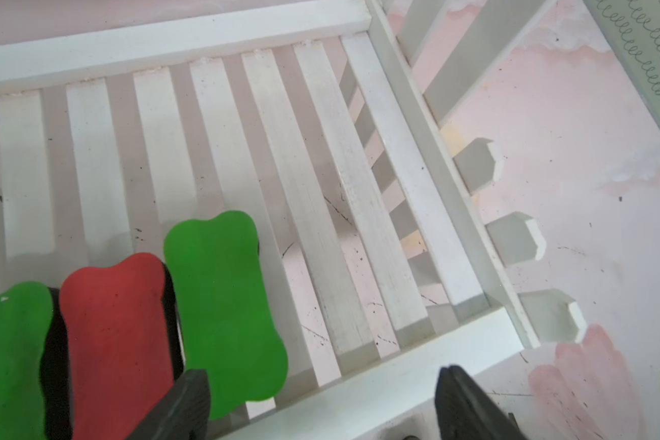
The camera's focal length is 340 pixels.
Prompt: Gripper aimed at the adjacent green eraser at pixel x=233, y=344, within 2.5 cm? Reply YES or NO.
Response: NO

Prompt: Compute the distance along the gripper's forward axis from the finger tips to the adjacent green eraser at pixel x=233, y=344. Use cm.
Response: 3.0 cm

